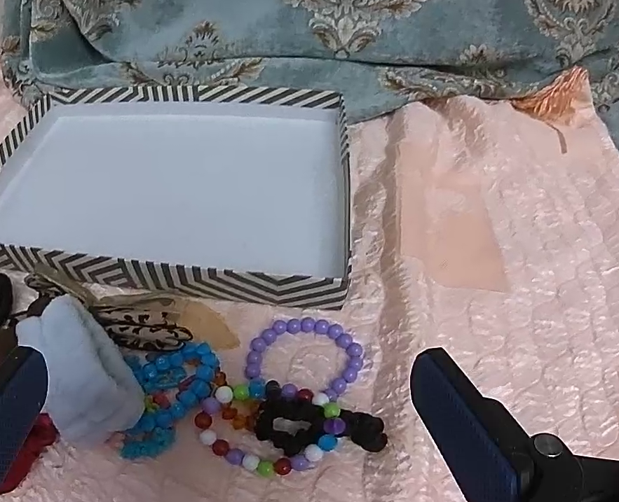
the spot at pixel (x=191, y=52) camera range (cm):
46.4
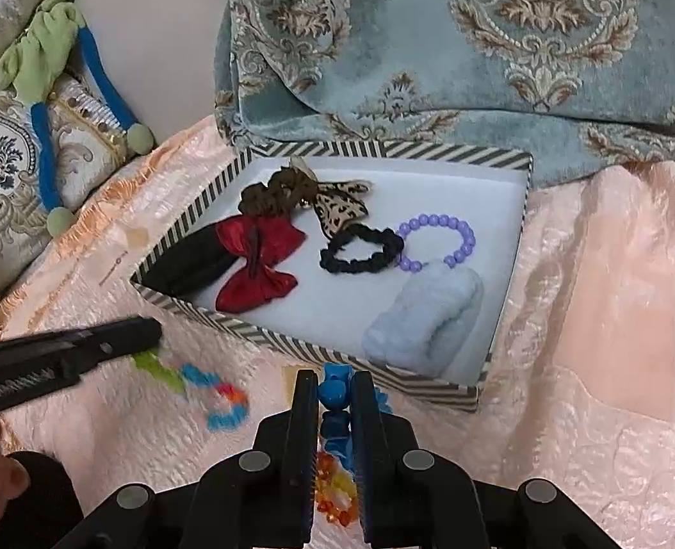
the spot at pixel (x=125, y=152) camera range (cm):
78.8
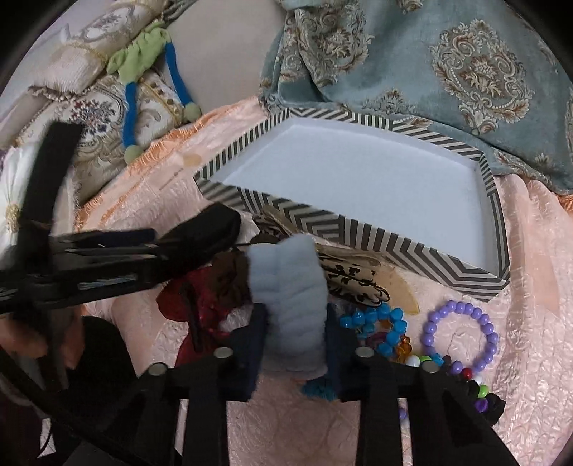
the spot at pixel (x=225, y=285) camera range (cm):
15.0
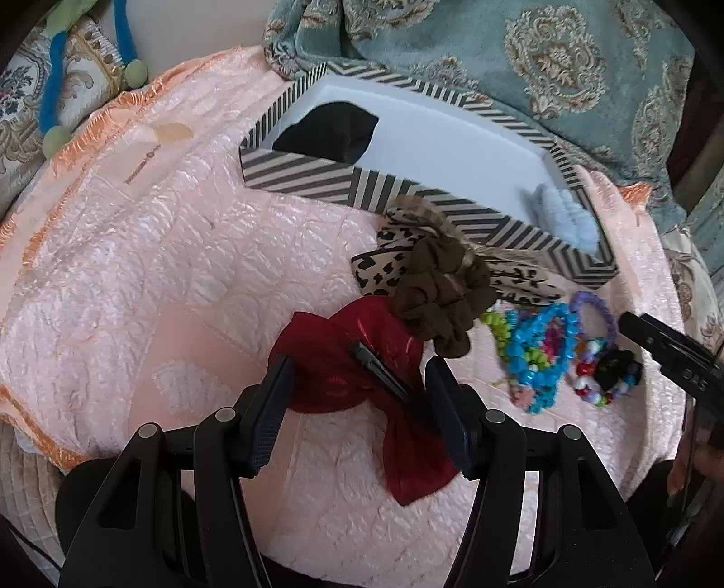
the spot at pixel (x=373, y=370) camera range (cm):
11.3
